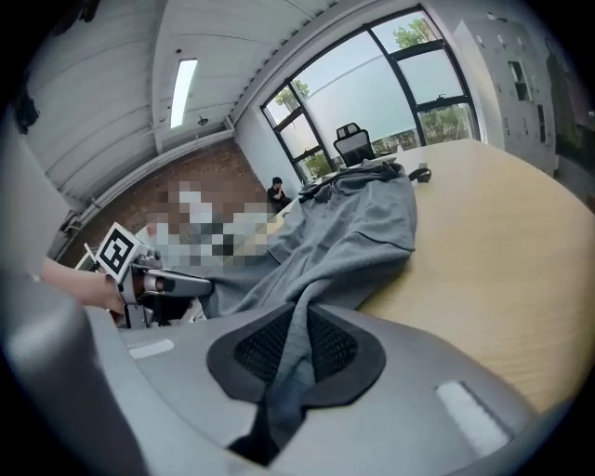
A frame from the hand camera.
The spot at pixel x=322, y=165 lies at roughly 9.1 ft from the camera.
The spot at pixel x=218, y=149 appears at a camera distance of 9.3 ft.
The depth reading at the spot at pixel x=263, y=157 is 10.0 ft.
